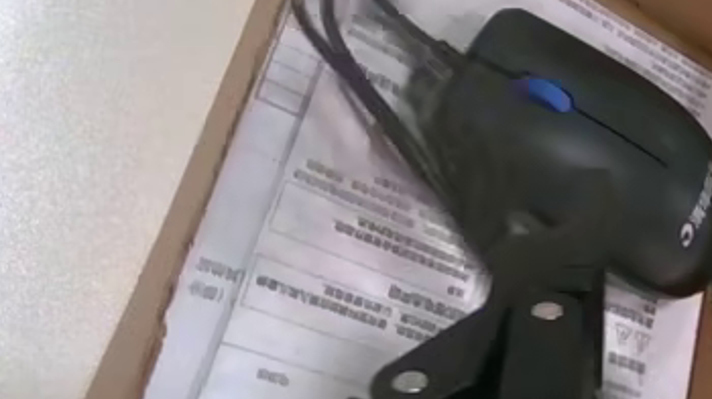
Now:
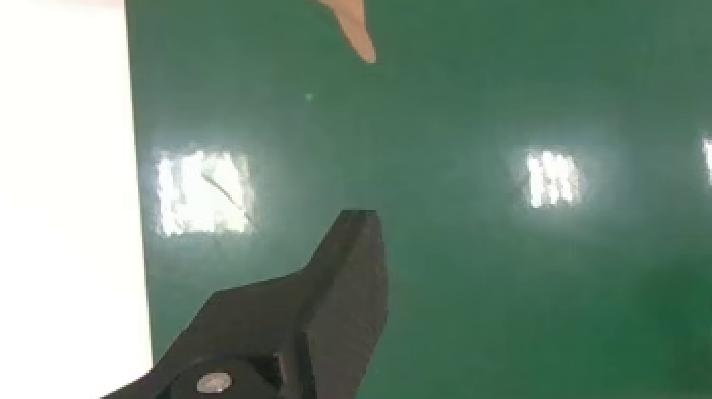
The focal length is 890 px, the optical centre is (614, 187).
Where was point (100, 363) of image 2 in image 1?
out of view
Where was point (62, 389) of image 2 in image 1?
out of view
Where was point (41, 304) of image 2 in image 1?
out of view
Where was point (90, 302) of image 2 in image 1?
out of view
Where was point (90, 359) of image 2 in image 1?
out of view
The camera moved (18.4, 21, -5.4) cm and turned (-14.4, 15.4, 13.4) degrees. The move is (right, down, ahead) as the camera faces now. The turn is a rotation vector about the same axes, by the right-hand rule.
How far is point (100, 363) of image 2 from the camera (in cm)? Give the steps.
In image 1: out of view, so can't triangulate
Depth by eye ≈ 33.2 cm
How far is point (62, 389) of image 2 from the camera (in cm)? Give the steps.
In image 1: out of view, so can't triangulate
Depth by eye ≈ 32.1 cm
